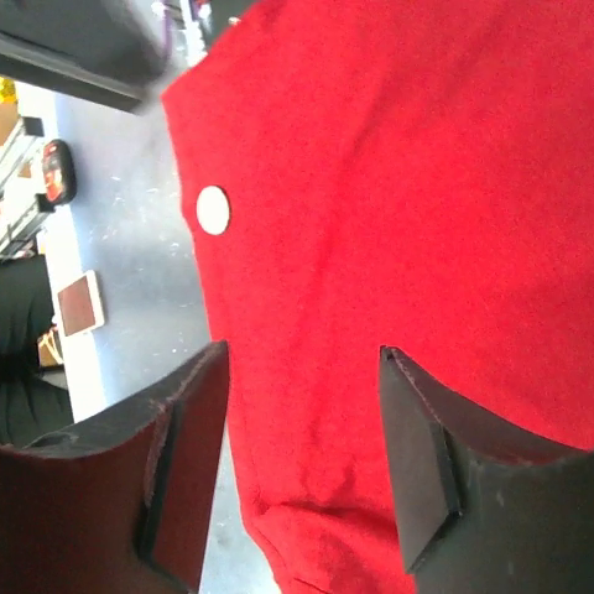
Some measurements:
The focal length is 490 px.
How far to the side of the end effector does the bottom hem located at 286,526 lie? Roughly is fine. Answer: 2 cm left
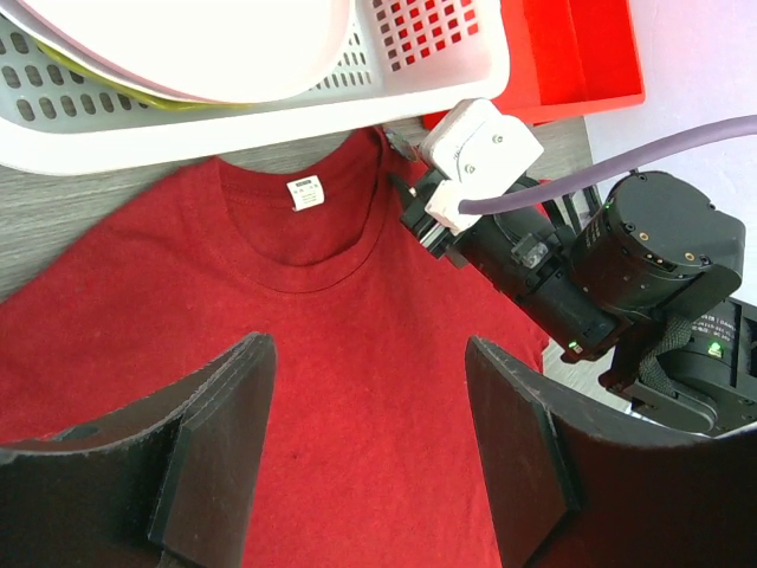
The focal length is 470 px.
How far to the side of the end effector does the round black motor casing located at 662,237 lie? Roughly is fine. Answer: 14 cm right
